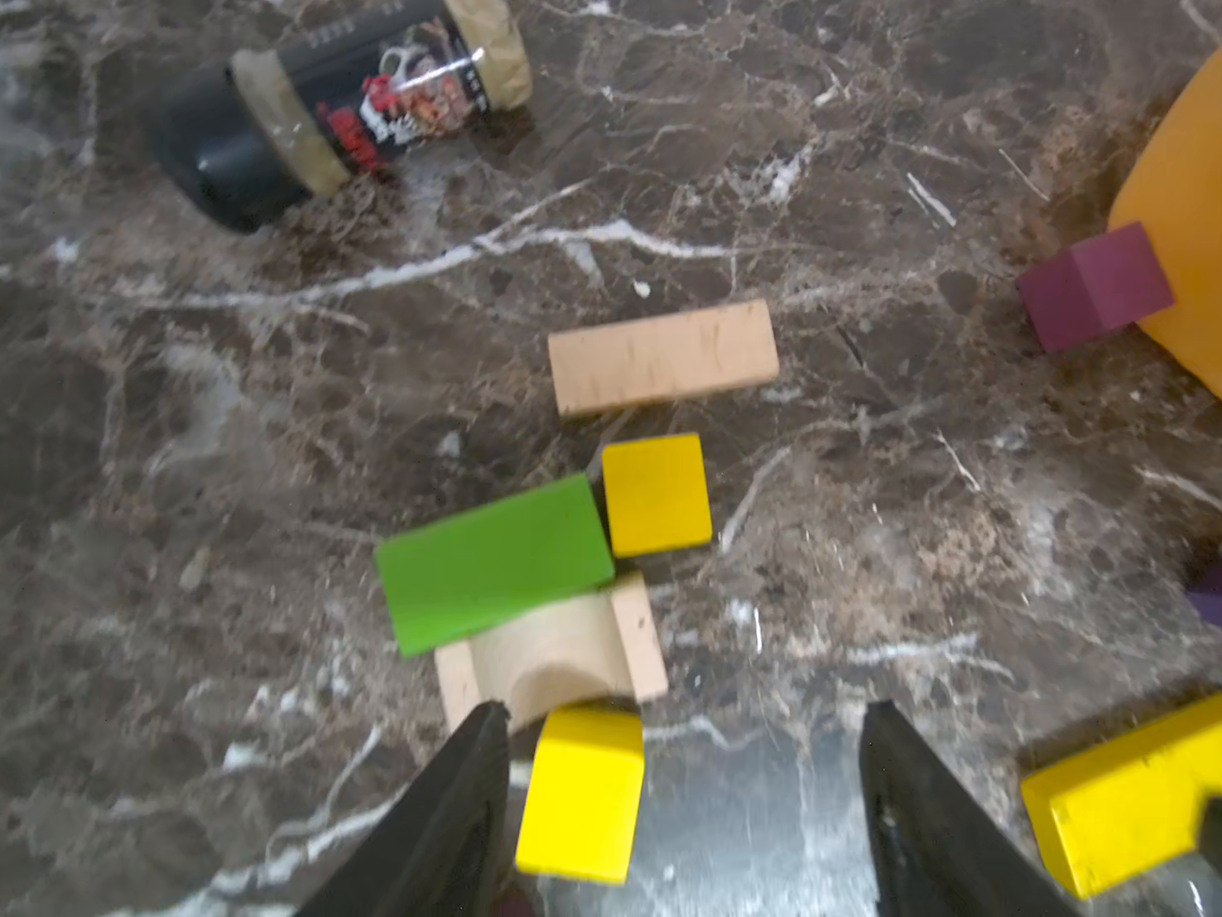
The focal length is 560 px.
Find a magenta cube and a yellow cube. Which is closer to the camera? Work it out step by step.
Magenta cube: pixel (1098, 285), depth ≈ 18.8 cm
Yellow cube: pixel (584, 797), depth ≈ 15.0 cm
Comparison: 15.0 < 18.8
Answer: yellow cube
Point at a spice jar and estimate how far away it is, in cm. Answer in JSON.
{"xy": [341, 103], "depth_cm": 16.3}
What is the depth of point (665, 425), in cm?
19.6
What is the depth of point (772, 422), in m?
0.20
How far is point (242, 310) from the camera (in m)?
0.19
